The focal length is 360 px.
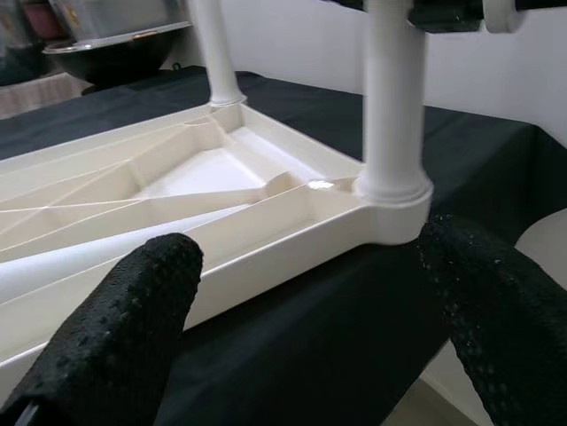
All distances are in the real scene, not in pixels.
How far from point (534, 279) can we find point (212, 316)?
0.190 meters

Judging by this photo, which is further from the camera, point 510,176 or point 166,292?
point 510,176

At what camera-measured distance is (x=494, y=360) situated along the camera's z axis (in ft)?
0.232

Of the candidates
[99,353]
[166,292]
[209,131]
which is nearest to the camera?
[99,353]

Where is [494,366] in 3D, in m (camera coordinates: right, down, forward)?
(0.041, 0.030, 0.071)

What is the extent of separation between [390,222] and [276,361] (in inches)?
5.01

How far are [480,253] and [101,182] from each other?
36.1 cm

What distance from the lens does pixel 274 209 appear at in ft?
0.904

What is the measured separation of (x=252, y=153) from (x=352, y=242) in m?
0.192

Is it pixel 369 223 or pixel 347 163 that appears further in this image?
pixel 347 163

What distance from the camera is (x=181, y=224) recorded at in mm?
243

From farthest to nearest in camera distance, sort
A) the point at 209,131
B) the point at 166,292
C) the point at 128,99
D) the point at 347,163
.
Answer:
the point at 128,99
the point at 209,131
the point at 347,163
the point at 166,292

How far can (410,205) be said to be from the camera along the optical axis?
26.5 centimetres

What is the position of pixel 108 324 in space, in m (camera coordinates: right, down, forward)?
(-0.030, 0.019, 0.061)

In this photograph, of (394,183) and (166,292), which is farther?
(394,183)

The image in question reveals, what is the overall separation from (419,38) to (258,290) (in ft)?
0.600

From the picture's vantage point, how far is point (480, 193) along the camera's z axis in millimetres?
353

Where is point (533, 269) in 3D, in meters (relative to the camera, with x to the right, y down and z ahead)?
(0.048, 0.011, 0.069)

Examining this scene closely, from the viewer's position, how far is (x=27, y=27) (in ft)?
3.525

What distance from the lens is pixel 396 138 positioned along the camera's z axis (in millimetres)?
245

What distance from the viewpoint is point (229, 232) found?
259 mm

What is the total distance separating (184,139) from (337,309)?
1.007 feet

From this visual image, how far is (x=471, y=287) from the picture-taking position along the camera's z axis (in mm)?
77
